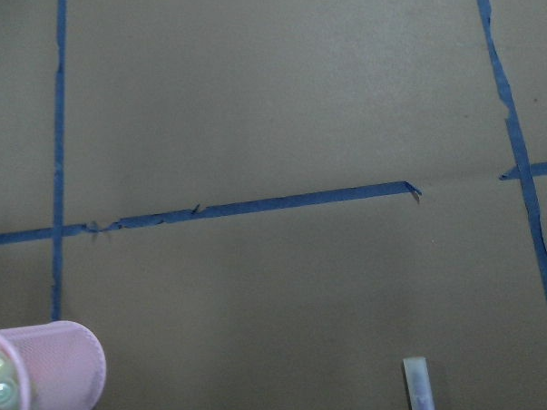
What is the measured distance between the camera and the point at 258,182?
35.8 cm

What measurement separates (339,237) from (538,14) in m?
0.253

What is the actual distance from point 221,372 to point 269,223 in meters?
0.124

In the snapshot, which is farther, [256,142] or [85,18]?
[85,18]

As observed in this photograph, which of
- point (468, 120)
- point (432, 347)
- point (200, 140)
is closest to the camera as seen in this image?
point (432, 347)

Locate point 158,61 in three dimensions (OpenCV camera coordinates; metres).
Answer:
(-0.109, -0.137, 0.396)

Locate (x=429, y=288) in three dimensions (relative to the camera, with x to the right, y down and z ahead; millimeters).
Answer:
(119, 64, 322)

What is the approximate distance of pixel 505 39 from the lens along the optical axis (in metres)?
0.350

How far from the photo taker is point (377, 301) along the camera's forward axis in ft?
1.067

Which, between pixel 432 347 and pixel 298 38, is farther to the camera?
pixel 298 38

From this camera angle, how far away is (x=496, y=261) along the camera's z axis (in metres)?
0.318

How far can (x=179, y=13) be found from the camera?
403 millimetres

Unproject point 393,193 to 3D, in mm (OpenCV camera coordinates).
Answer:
(97, -9, 340)

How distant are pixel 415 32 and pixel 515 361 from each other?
275 mm

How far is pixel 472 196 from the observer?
1.082 ft

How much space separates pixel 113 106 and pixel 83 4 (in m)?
0.123

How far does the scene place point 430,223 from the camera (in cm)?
33.1

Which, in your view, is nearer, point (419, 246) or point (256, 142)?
point (419, 246)

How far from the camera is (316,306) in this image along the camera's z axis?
0.332 m

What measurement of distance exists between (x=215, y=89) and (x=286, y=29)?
8.5 centimetres

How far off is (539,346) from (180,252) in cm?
28.3

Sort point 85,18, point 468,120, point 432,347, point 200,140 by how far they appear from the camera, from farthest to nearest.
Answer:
point 85,18 > point 200,140 > point 468,120 > point 432,347

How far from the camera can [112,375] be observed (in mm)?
344
